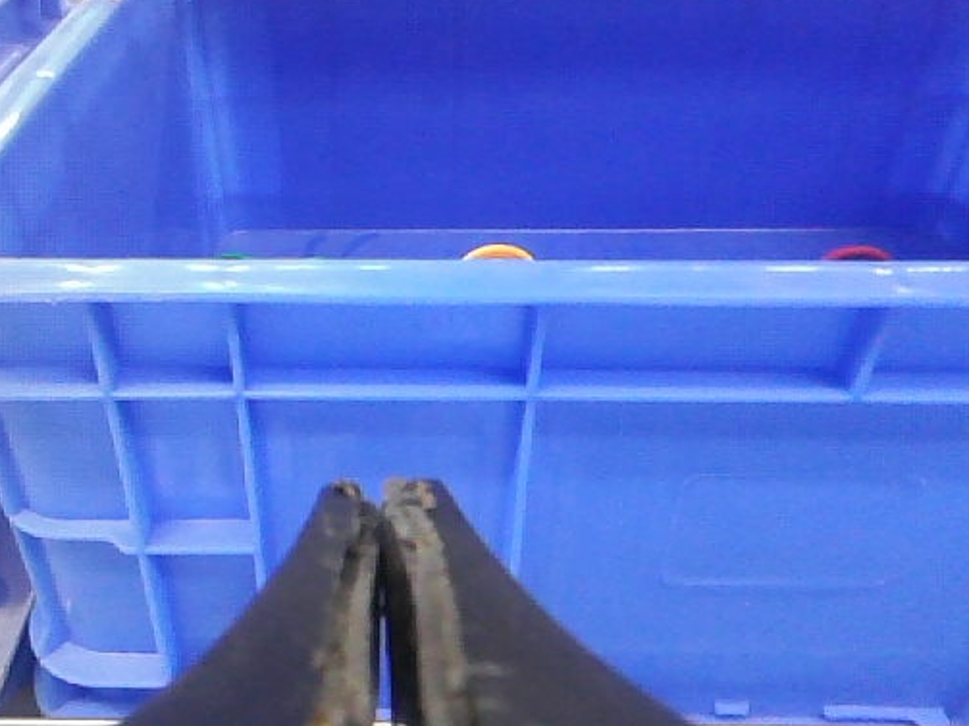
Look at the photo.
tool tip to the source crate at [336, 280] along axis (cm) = 8.7
